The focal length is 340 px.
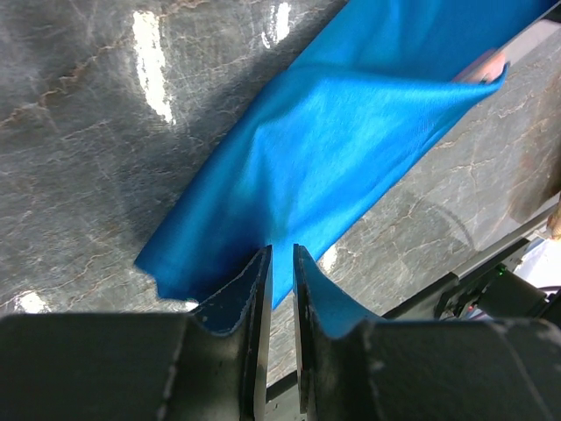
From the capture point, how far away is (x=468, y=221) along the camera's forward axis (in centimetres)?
32.2

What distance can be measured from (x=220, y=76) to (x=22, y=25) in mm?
54

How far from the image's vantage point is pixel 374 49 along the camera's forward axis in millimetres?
139

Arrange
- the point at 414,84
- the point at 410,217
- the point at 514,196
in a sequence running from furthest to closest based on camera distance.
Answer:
the point at 514,196, the point at 410,217, the point at 414,84

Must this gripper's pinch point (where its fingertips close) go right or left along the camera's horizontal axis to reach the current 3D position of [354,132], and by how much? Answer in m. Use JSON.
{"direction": "right", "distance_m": 0.031}

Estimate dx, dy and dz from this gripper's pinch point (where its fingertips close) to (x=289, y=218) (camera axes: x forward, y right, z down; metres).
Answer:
(0.009, 0.004, -0.015)

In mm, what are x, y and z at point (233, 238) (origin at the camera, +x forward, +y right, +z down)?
(144, -22, 11)

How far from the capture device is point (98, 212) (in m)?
0.12

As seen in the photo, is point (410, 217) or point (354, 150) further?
point (410, 217)

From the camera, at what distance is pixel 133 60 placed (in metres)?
0.10

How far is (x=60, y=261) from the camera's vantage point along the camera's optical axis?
0.381ft

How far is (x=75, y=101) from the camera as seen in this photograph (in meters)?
0.10

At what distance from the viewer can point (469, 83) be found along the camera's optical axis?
0.495 feet

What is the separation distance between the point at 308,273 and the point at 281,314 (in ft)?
0.36

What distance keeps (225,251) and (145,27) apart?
8.6cm

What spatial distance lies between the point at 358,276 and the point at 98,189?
185mm

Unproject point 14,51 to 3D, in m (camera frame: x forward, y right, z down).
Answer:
(0.083, -0.066, -0.039)

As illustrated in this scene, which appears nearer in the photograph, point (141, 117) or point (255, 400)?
point (255, 400)

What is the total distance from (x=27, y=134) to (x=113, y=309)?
76 mm

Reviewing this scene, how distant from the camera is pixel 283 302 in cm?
20.7

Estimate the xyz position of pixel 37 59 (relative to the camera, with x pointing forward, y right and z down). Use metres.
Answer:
(0.086, -0.063, -0.039)

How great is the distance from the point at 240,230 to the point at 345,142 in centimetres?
5.9

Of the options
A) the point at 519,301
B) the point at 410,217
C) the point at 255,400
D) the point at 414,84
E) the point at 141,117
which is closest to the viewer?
the point at 255,400

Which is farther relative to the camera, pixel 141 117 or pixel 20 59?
pixel 141 117

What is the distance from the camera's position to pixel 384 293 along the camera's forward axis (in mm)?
292

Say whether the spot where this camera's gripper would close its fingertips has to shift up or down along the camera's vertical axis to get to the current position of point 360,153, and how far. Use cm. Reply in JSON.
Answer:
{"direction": "up", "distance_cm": 4.5}

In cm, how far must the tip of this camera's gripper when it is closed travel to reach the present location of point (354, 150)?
5.7
